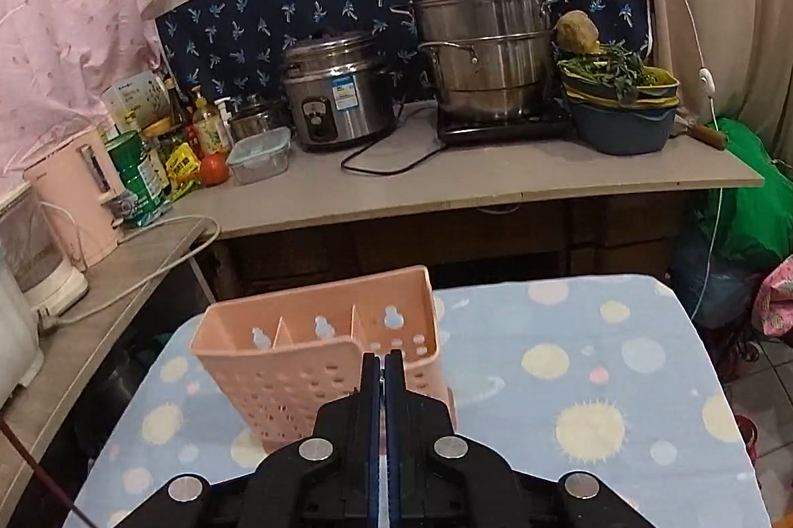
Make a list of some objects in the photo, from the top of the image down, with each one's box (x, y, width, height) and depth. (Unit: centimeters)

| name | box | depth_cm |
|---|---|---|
| silver rice cooker | [283, 32, 112, 119] | 85.6 |
| blue plastic basin | [570, 102, 107, 54] | 63.9 |
| clear plastic container | [227, 127, 63, 58] | 86.3 |
| red tomato | [200, 153, 30, 34] | 93.9 |
| pink plastic utensil holder | [190, 266, 265, 186] | 27.6 |

